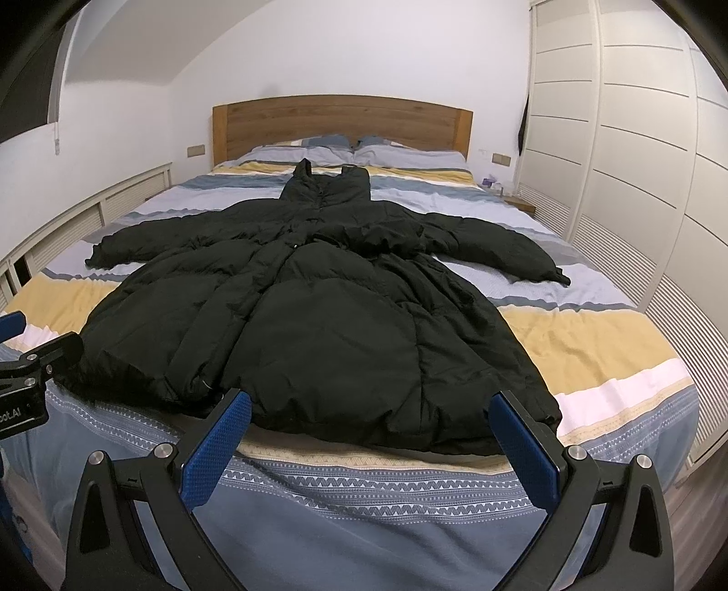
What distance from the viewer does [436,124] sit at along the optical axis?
1.610 m

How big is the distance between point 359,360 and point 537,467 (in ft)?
0.597

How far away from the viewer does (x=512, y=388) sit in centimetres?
25.0

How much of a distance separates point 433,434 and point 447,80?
84.79 inches

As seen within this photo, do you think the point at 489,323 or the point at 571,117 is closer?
the point at 489,323

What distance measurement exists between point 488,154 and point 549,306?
1.856m

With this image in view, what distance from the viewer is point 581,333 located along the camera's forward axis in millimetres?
382

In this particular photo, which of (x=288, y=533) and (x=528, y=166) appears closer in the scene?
(x=288, y=533)

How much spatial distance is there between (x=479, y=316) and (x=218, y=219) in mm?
610

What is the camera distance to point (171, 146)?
153.1 cm

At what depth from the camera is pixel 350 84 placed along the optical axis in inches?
56.69

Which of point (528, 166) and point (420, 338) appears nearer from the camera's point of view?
point (420, 338)

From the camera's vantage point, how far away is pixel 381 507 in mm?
171

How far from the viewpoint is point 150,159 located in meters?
1.354

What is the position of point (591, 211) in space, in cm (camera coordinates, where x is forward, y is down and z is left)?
(116.0, -56.6, -125.5)

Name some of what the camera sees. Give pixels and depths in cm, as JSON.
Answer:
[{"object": "striped bed", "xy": [592, 337], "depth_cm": 37.7}, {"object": "nightstand", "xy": [519, 200], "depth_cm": 171.9}, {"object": "long black puffer coat", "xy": [319, 318], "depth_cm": 27.0}]

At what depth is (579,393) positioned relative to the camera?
0.927 ft

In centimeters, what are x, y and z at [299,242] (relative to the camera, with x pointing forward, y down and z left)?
(47.4, -12.1, 12.5)
